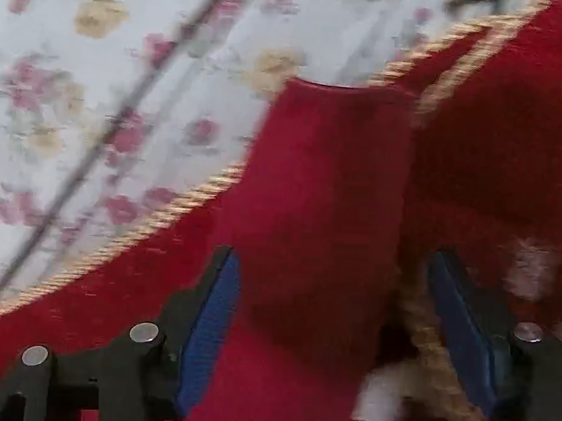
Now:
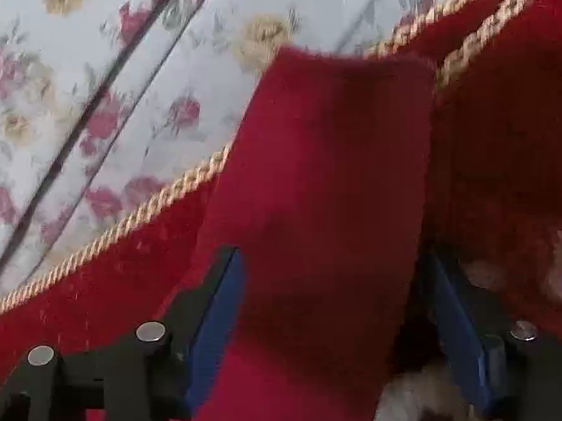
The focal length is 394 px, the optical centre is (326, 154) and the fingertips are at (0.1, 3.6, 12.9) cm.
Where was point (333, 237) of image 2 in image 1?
[327, 242]
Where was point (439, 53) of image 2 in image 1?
[424, 86]
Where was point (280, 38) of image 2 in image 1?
[288, 70]
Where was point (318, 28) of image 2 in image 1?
[321, 63]
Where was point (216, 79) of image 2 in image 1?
[230, 103]
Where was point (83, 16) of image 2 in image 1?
[110, 41]
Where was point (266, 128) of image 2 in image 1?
[272, 149]
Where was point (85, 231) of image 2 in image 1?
[102, 235]
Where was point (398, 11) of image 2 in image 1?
[390, 49]
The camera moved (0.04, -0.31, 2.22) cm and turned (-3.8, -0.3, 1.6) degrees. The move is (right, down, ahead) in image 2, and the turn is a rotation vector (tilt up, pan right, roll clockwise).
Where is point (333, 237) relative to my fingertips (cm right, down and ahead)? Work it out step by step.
Same point in image 1: (327, 242)
Lens distortion: small
Without the rotation = (327, 242) rotated by (3.8, 0.3, -1.6) degrees = (331, 215)
Parallax in y = 215 − 237 = -22 px
Pixels from centre = 215 − 154 = 61 px
Depth = (focal length × move down − pixels from centre × move ahead) ÷ parallax = (394 × (-0.31) − 61 × 2.22) ÷ (-22) = (-122.14 − 135.42) ÷ (-22) = -257.56 ÷ (-22) = 11.7 cm
Right of the camera = (x − centre x) × depth ÷ focal length = (333 − 326) × 11.7 ÷ 394 = 0.2 cm
Down from the camera = (y − centre y) × depth ÷ focal length = (237 − 154) × 11.7 ÷ 394 = 2.5 cm
Offset = (right, down, depth) − fingertips = (0.2, 2.5, 11.7) − (0.1, 3.6, 12.9) = (0.1, -1.1, -1.2) cm
Between the fingers? maybe
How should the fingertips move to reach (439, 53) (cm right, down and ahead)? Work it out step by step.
Same point in image 1: (424, 86)
Lens distortion: too large to triangulate
Depth by eye ≈ 13.5 cm
Right of the camera ≈ 4.1 cm
Down from the camera ≈ -3.7 cm
Offset = (right, down, depth) − fingertips = (4.1, -3.7, 13.5) − (0.1, 3.6, 12.9) = (4.0, -7.3, 0.6) cm
Between the fingers? no
